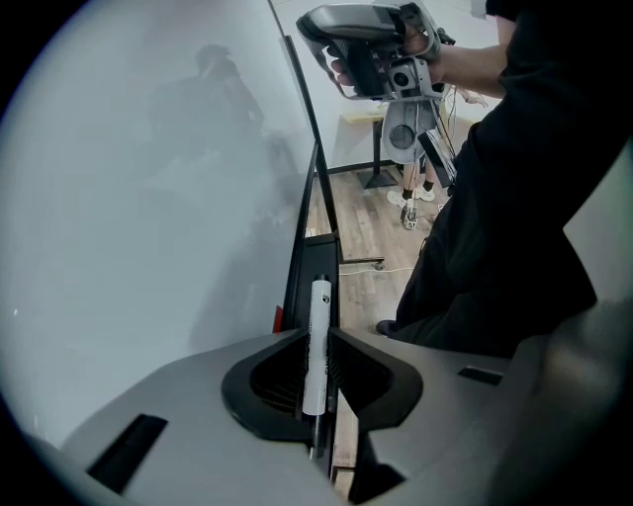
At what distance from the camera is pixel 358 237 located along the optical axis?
118.5 centimetres

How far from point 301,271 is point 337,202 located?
1.471m

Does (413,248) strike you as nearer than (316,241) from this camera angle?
No

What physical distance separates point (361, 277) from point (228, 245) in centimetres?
99.9

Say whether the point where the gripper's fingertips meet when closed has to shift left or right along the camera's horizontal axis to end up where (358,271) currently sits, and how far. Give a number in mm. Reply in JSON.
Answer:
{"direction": "right", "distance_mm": 294}

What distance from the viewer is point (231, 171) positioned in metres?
0.085

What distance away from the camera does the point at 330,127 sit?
137.3 centimetres

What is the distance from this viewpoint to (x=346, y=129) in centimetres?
138.4

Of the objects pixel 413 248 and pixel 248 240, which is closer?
pixel 248 240

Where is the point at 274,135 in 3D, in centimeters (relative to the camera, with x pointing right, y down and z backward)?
(-4.8, -13.9, -14.4)

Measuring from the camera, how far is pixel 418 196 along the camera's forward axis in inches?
50.48

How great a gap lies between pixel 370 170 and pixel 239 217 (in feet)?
6.656

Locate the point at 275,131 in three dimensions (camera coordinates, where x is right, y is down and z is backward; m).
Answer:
(-0.048, -0.148, -0.147)

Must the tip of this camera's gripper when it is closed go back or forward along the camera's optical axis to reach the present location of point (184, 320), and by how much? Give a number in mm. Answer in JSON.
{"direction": "back", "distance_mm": 61}

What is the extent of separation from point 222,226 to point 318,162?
0.485m

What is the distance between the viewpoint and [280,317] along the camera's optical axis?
12.8 centimetres

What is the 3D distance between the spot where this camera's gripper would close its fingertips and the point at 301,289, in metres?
0.053

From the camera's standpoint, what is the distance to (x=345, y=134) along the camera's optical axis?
1432 millimetres

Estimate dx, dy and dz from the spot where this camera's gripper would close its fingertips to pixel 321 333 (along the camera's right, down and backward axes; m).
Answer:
(-0.003, 0.009, 0.000)

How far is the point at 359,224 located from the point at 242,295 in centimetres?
127.4

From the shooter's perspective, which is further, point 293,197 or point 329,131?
point 329,131

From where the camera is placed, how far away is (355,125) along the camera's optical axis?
4.369ft

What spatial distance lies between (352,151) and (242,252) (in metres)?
2.023

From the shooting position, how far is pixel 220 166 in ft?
0.245

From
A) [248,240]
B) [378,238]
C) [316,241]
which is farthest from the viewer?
[378,238]

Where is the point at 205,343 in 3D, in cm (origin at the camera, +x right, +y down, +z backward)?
(-5.3, 4.3, -5.6)

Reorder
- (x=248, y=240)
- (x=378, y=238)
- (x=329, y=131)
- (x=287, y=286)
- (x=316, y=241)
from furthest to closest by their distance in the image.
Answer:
(x=329, y=131) → (x=378, y=238) → (x=316, y=241) → (x=287, y=286) → (x=248, y=240)
